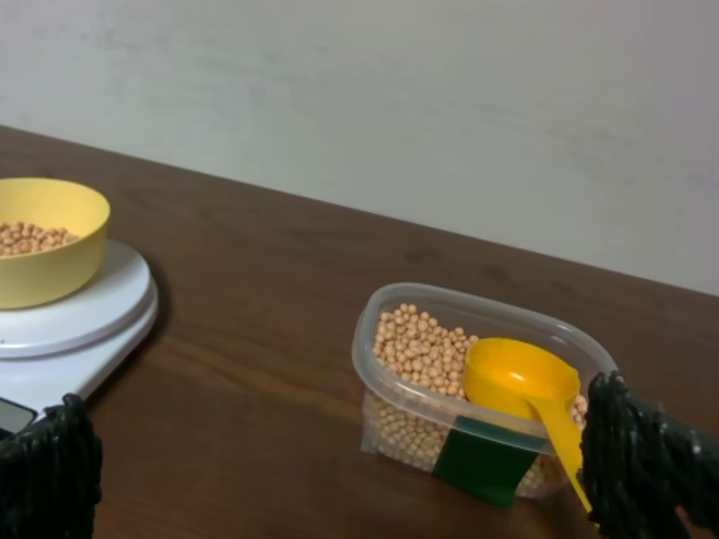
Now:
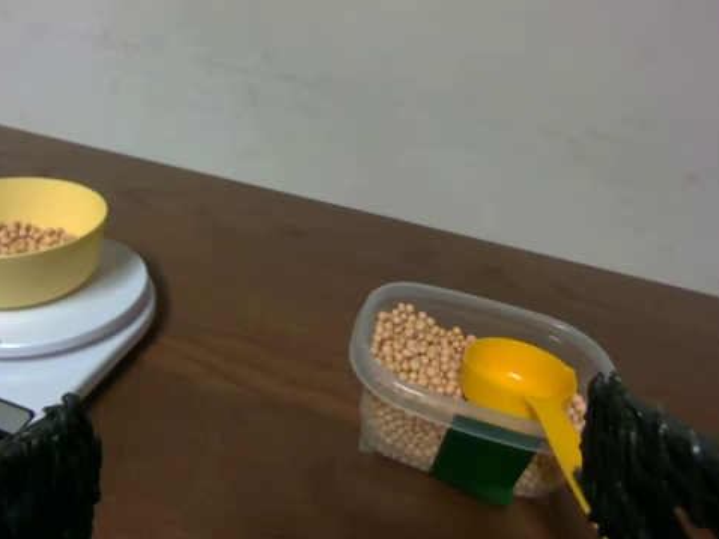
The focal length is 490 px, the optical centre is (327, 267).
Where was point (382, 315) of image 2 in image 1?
[385, 316]
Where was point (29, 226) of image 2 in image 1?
[32, 227]
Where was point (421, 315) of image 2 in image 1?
[424, 315]
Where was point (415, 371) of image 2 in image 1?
[418, 371]
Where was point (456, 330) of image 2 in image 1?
[458, 331]
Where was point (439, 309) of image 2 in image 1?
[442, 309]
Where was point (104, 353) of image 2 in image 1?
[107, 353]
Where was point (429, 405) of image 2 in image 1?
[431, 406]
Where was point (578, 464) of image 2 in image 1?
[579, 464]
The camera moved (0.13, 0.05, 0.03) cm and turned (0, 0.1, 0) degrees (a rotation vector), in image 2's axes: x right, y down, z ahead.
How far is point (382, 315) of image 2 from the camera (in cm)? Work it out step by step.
In image 1: (385, 316)
Lens distortion: small
With the camera's turn undone = (385, 316) rotated by (0, -0.1, 0) degrees = (384, 316)
Parallax in x = 384 - 382 = 2 px, too small to triangulate
Depth ~ 32.5 cm
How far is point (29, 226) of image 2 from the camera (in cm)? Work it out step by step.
In image 1: (32, 227)
Lens distortion: small
With the camera's turn undone = (32, 227) rotated by (0, -0.1, 0) degrees = (31, 227)
Parallax in x = 31 - 29 = 2 px, too small to triangulate
Depth ~ 36.8 cm
